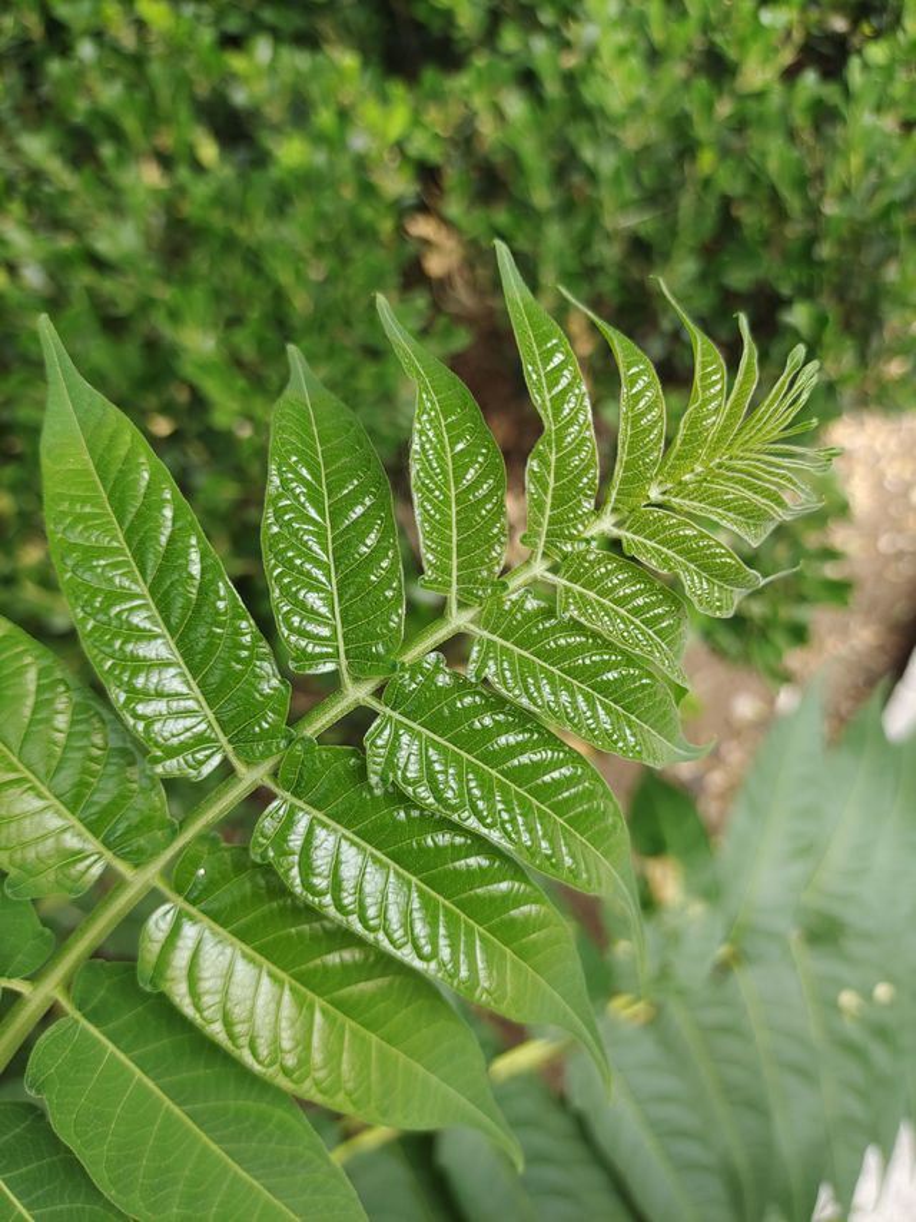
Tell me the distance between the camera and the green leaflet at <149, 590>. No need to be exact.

25 centimeters

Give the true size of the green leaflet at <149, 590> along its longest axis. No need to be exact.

9 centimeters

